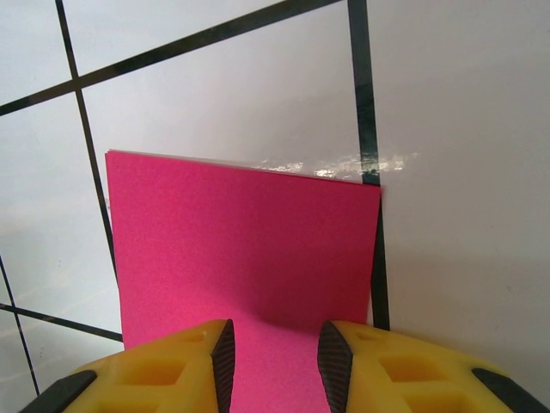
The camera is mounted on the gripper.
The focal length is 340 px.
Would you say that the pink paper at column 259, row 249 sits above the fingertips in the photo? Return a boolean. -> True
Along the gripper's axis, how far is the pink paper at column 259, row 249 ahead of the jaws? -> 13 millimeters
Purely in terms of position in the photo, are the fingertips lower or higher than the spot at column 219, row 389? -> Higher
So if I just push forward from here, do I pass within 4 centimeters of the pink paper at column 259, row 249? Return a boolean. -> True
